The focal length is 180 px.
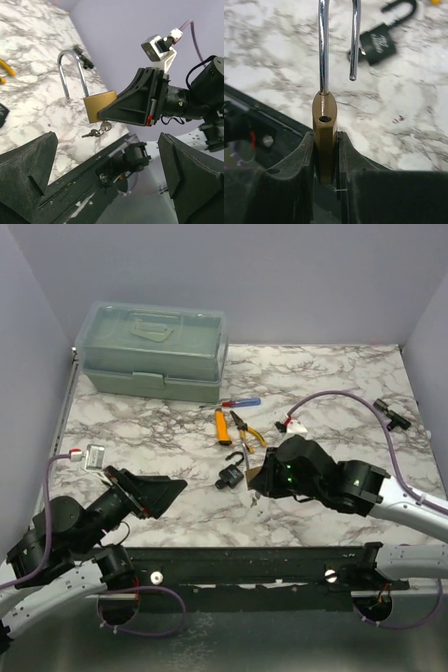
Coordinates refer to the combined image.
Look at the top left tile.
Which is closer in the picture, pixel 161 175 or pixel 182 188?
pixel 182 188

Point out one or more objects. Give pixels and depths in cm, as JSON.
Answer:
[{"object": "padlock", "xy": [99, 106], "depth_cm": 30.9}, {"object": "key", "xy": [103, 126], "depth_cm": 33.1}]

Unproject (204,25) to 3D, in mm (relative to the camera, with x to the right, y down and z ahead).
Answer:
(373, -349, 725)

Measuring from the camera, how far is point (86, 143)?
0.611 meters

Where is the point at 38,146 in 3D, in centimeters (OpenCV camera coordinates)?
(-4.7, 2.2, 11.7)

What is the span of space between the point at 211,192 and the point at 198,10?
2.792ft

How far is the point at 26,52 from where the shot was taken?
57.9 centimetres

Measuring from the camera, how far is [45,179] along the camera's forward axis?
12.7cm

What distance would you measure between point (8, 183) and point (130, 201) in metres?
0.640

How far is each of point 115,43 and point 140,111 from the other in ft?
2.229

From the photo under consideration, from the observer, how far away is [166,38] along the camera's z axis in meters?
0.303

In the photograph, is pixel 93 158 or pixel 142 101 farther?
pixel 93 158

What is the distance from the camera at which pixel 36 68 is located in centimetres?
58.0

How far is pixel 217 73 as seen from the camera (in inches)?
10.79

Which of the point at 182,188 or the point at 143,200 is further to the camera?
the point at 143,200

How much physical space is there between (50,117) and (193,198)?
19.70 inches

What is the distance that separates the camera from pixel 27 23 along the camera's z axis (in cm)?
65.0

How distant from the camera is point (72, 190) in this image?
1.565ft
